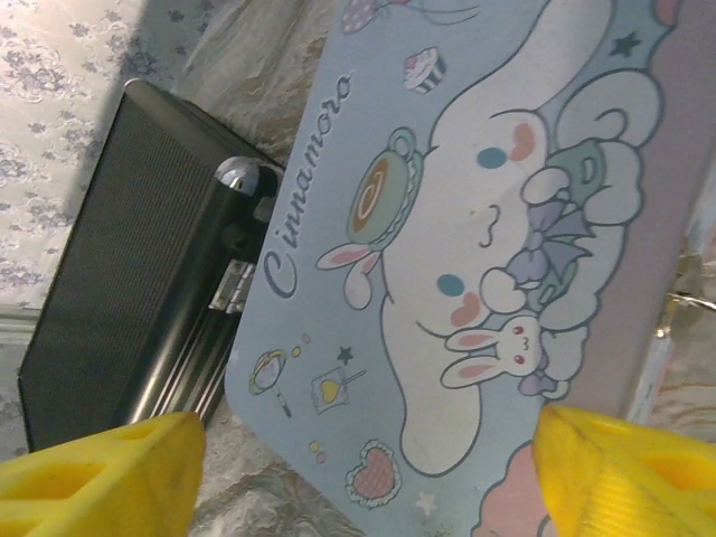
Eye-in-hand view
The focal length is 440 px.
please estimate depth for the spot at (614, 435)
About 7.5 cm

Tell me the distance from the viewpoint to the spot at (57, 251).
About 57.5 cm

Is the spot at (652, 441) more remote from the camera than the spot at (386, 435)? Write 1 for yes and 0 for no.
0

